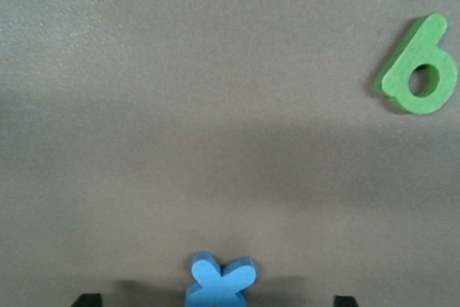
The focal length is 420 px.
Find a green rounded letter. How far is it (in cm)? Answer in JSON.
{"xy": [419, 69], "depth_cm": 15.1}
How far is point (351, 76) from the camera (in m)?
0.152
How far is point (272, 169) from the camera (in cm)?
15.6
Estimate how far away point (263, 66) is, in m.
0.150
